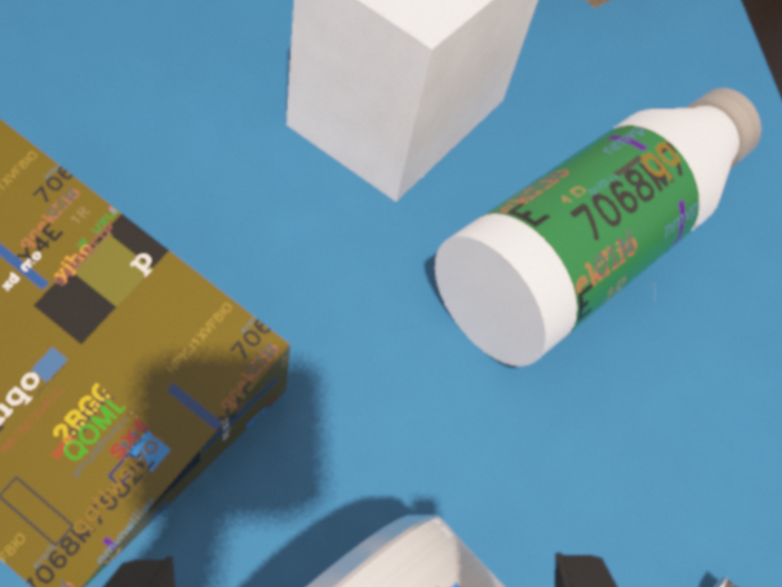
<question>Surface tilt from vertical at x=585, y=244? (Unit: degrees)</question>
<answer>65</answer>
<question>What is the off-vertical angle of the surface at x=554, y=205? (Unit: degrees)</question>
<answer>76</answer>
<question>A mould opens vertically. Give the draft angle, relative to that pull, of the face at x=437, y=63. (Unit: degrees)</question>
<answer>0</answer>
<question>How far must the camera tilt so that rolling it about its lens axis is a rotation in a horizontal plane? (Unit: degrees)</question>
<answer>34</answer>
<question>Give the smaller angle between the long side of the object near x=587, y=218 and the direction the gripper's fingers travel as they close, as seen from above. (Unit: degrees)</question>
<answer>44</answer>
